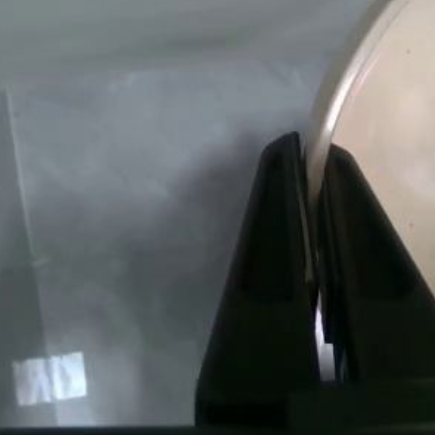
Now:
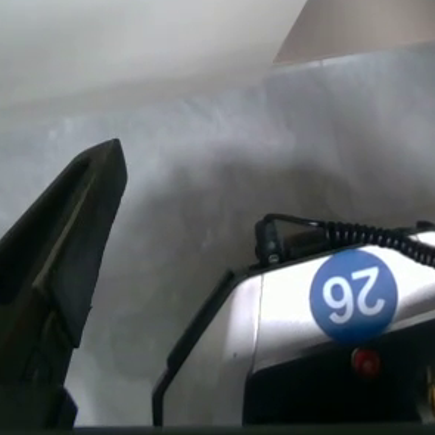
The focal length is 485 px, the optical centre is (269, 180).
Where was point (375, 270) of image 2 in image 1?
out of view
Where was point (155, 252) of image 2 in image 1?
[213, 228]
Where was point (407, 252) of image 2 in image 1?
out of view
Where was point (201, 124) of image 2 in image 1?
[276, 90]
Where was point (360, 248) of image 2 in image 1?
out of view
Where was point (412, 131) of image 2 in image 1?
out of view
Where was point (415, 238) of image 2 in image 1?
out of view
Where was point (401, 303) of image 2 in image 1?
out of view
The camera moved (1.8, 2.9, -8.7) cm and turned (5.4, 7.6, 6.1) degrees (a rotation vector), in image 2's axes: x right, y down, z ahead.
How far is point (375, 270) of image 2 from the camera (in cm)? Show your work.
Match in image 1: out of view, so can't triangulate
Depth by eye ≈ 51.2 cm
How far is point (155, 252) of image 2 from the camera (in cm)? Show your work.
Match in image 1: (213, 228)
Lens distortion: small
With the camera's turn undone = (213, 228) rotated by (-5.4, -7.6, -6.1) degrees = (153, 286)
Parallax in y = 286 - 252 = 34 px
Pixels from centre = 286 - 180 = 106 px
Depth = (focal length · move down - pixels from centre · move ahead) / parallax = (485 · 2.9 - 106 · (-8.7)) / 34 = (1406.5 - (-922.2)) / 34 = 2328.7 / 34 = 68.5 cm
